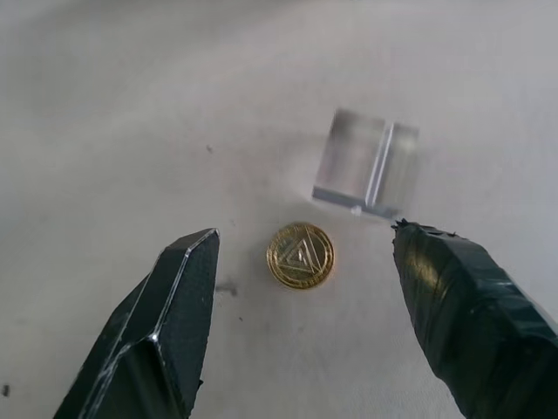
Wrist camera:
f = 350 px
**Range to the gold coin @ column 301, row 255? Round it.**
12cm.

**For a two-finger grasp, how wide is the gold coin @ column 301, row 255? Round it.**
2cm.

